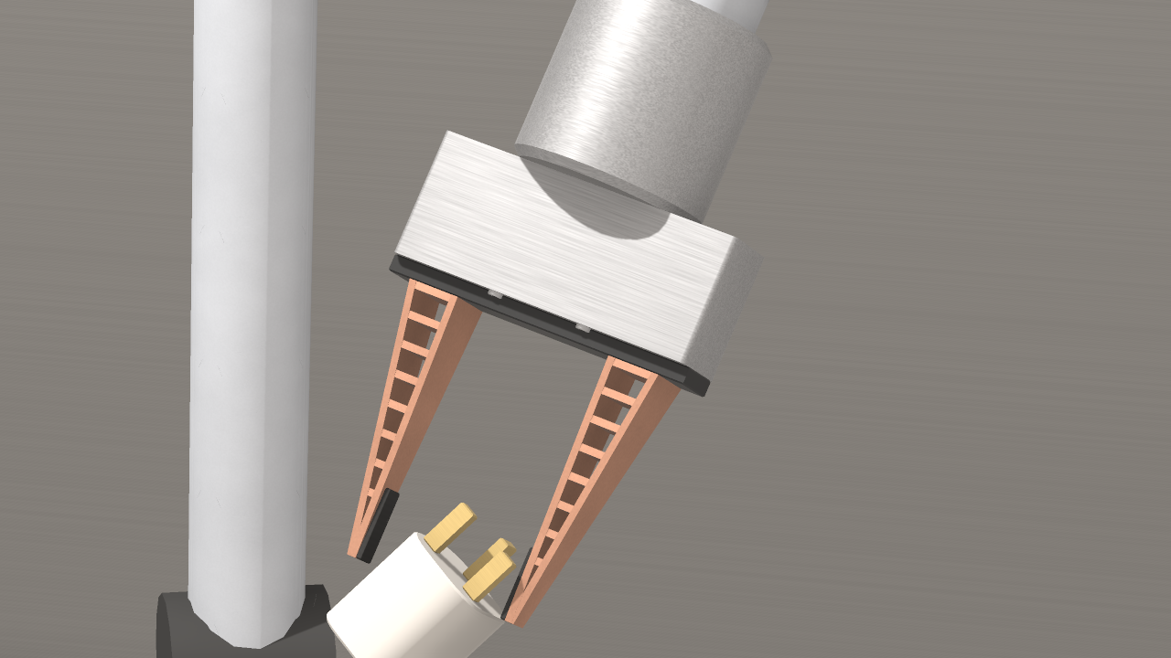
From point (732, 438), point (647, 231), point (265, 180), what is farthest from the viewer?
point (732, 438)

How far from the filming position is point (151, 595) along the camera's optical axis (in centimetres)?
251.2

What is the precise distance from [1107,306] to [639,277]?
850 millimetres

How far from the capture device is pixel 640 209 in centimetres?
154.0

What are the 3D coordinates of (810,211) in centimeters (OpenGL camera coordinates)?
(11.2, 5.9, -237.3)

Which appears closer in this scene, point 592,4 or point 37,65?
point 592,4

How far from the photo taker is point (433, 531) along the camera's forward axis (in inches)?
60.77

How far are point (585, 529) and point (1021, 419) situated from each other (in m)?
0.86

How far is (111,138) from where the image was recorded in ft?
8.04

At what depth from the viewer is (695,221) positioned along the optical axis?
1.55 meters

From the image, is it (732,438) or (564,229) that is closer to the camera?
(564,229)

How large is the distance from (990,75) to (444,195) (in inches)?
31.82

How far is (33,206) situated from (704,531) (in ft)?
1.27

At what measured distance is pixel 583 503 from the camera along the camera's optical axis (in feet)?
5.02

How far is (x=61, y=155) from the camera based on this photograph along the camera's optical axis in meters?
2.46

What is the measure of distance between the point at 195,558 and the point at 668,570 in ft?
1.57

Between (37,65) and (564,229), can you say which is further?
(37,65)

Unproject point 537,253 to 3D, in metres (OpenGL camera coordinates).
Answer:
(-0.016, 0.025, -1.550)

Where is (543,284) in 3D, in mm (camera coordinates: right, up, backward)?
(-14, 14, -1547)

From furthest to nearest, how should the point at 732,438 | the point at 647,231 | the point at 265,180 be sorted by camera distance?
the point at 732,438 → the point at 265,180 → the point at 647,231

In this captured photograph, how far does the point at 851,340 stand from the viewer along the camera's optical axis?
7.827 feet

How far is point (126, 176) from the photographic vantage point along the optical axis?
2453 mm

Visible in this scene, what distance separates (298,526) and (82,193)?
1.635 feet
